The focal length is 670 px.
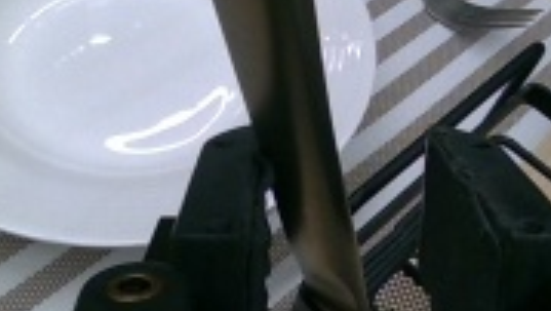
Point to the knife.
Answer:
[263,13]

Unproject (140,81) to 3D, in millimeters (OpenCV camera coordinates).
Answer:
(-60, -33, 301)

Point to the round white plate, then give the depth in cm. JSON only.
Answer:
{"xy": [103, 44], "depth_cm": 31.0}

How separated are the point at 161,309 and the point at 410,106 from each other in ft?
0.882

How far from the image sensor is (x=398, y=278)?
0.879 feet

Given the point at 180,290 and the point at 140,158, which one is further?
the point at 140,158

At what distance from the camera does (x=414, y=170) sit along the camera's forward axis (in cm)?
30.0

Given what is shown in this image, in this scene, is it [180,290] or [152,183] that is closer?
[180,290]

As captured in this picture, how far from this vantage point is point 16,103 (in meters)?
0.284

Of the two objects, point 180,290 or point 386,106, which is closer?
point 180,290

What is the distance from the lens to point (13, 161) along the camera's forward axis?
0.823 feet

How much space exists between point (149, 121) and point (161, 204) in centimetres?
5.9

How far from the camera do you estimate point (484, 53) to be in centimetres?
34.8

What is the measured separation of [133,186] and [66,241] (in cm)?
3.9

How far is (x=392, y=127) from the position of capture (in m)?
0.312

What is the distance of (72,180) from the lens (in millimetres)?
251

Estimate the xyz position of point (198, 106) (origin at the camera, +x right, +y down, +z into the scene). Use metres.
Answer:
(-0.034, -0.022, 0.297)

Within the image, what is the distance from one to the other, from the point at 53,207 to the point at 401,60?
0.187 metres

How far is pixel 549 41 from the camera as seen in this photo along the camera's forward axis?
1.179ft
